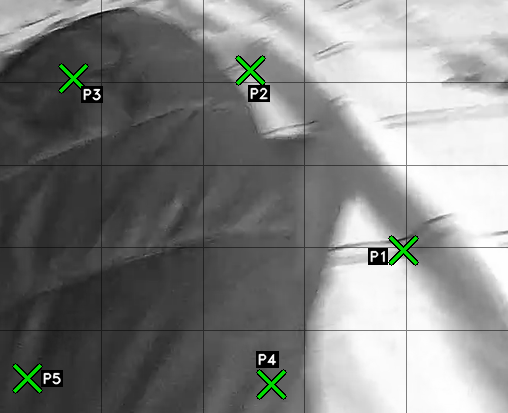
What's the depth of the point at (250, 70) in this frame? I'd say 33.2 cm.
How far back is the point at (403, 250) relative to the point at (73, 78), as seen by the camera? 4.4 cm, approximately.
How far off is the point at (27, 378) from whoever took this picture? Looks like 8.9 cm.
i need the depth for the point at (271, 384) That's 9.0 cm.
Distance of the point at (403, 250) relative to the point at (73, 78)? approx 14.5 cm
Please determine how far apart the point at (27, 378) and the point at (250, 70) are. Roughly 28.2 cm.
